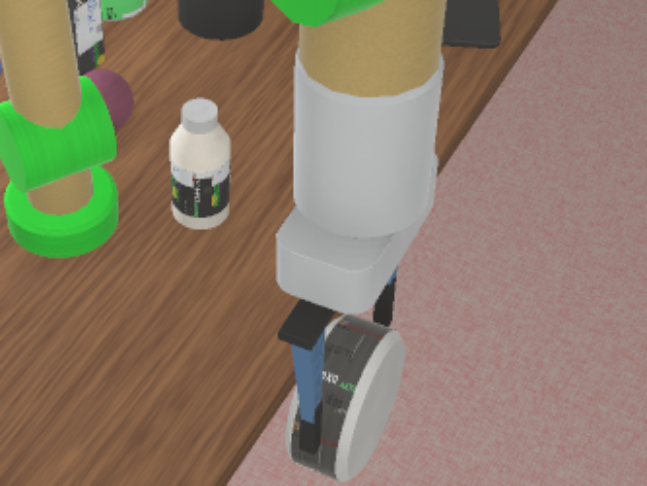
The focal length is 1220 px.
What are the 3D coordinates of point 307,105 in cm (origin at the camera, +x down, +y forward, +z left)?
(-5.5, 49.3, 0.7)

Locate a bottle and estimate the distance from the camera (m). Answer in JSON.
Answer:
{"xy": [201, 168], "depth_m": 1.007}

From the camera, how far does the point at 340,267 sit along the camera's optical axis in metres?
0.518

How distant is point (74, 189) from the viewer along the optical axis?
1.000 metres

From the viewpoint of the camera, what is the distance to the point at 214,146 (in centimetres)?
100.4

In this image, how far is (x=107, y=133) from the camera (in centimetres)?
97.0

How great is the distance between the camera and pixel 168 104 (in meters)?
1.173

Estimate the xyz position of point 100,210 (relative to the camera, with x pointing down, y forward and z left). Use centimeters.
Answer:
(-2.7, 102.0, 19.0)

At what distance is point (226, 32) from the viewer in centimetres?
123.8

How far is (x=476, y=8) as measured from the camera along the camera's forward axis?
1.292m

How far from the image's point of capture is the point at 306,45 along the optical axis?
18.90 inches
